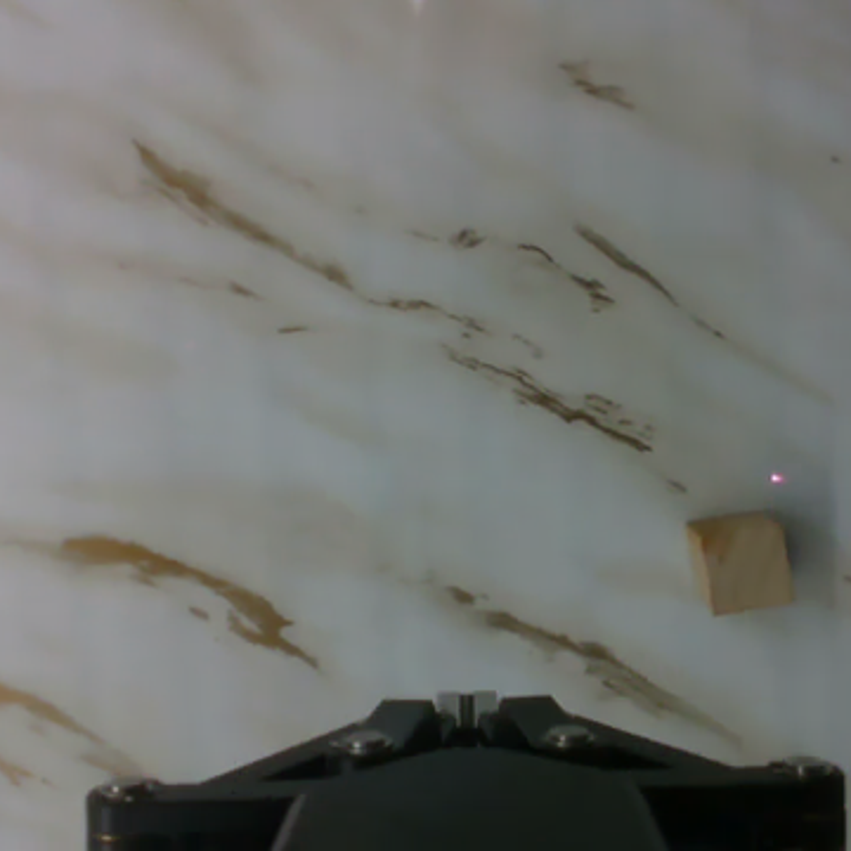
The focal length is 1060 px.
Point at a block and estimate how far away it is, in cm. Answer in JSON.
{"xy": [741, 563], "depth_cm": 39.6}
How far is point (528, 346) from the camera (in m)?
0.415
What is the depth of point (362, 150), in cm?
40.8
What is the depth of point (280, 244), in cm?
41.0
